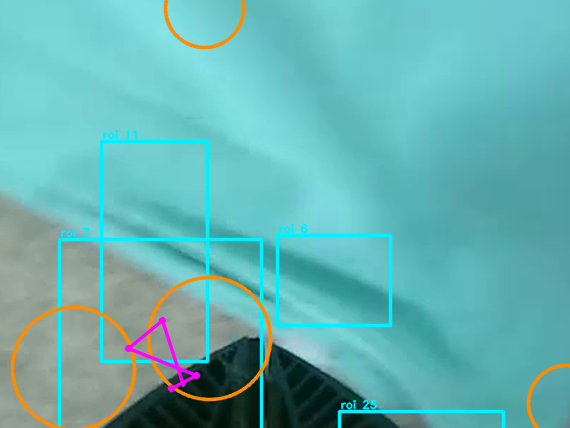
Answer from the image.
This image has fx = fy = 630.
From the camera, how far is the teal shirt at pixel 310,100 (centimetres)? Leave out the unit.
18.3
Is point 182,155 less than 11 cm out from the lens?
Nope.
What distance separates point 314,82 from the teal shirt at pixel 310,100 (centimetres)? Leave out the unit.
0.5
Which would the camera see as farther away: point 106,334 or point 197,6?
point 106,334
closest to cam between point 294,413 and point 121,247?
point 294,413
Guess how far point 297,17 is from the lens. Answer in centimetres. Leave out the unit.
17.6
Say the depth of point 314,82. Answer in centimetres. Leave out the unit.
18.1
